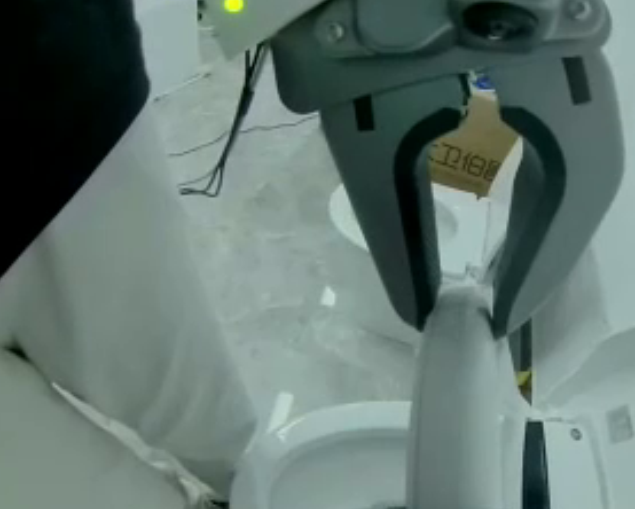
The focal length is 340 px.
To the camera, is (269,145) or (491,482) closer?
(491,482)

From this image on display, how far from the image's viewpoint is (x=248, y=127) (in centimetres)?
204.5

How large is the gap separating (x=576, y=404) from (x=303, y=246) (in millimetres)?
1134

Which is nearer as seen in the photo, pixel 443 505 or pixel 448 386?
pixel 443 505

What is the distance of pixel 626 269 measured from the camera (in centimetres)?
59.3

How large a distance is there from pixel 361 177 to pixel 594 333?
2.812 feet

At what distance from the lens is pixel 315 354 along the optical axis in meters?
1.084

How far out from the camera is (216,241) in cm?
144.7

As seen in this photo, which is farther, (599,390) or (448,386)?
(599,390)

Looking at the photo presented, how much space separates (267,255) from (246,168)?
23.19 inches

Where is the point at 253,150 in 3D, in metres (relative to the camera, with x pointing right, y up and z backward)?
(-0.334, 0.525, -1.881)

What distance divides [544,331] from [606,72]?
1112mm

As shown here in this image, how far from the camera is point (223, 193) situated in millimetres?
1649

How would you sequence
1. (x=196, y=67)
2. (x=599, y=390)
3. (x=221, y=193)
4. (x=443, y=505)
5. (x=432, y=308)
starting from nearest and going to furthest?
(x=443, y=505), (x=432, y=308), (x=599, y=390), (x=221, y=193), (x=196, y=67)

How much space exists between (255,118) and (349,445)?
1.959m

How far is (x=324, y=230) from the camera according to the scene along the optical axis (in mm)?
1465

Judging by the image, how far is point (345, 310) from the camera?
3.912 feet

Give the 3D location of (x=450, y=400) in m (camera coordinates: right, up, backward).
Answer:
(0.045, -0.051, -0.108)

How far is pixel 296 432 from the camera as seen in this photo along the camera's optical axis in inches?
21.63

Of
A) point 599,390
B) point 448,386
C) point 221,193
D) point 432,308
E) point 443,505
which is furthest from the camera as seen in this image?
point 221,193

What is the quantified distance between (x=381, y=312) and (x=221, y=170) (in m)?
1.131

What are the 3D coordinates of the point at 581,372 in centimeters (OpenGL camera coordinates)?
(37.7, -16.1, -38.1)

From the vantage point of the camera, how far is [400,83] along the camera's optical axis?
4.15 inches
